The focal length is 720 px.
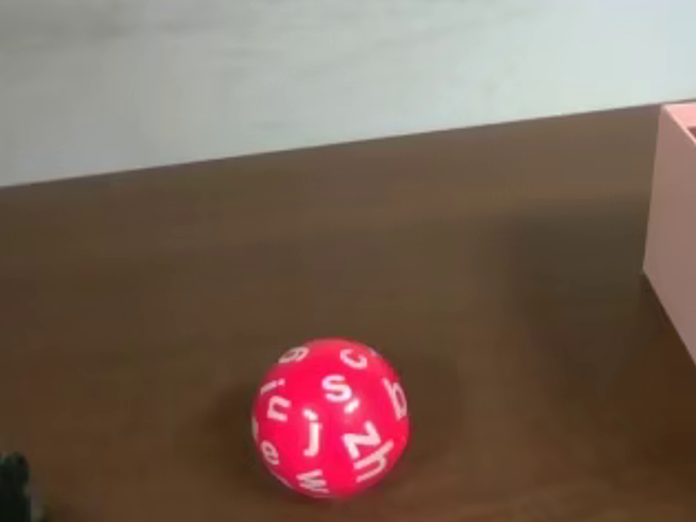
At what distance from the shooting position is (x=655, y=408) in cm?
32.6

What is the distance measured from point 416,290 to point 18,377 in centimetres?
22.9

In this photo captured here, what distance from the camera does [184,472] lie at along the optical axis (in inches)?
13.12

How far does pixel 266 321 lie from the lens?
423mm

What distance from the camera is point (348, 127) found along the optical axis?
2.053ft

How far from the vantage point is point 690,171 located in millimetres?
332

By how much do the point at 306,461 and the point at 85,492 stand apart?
0.120 metres

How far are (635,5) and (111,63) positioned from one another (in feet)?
1.429

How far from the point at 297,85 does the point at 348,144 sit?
0.068m

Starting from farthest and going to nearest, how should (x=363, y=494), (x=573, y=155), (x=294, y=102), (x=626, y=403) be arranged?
(x=294, y=102), (x=573, y=155), (x=626, y=403), (x=363, y=494)

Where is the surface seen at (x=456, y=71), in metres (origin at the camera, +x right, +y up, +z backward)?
(0.093, 0.161, -0.603)

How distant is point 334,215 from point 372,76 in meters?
0.151

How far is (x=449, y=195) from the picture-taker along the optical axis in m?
0.525

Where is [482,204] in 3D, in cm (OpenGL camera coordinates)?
(9.6, 4.0, -50.6)

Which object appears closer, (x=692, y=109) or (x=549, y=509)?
(x=549, y=509)

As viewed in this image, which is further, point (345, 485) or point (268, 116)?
point (268, 116)

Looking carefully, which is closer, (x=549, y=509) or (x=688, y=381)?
(x=549, y=509)

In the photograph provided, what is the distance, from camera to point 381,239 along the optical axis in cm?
48.5

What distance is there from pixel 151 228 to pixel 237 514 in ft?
0.925

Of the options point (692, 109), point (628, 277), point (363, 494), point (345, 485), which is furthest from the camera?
point (628, 277)

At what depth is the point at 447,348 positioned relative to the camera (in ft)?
1.247

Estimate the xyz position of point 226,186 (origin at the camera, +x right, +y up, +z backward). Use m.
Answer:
(-0.097, 0.060, -0.582)

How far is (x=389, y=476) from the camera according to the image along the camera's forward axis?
31.4 cm
